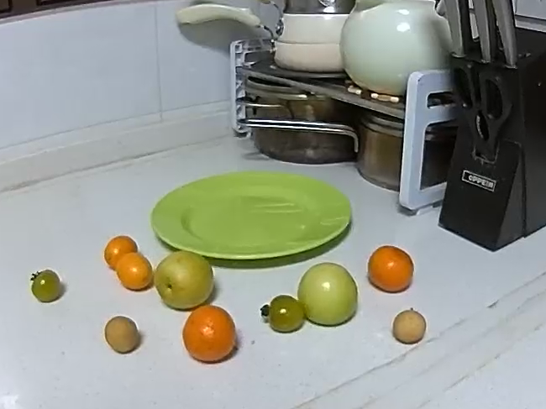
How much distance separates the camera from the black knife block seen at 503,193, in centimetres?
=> roughly 50.2 cm
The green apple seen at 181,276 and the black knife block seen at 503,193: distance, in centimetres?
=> roughly 32.8 cm
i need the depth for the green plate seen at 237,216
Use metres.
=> roughly 0.587 m
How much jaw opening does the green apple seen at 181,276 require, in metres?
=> roughly 0.049 m
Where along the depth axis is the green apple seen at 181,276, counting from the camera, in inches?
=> roughly 16.2 in
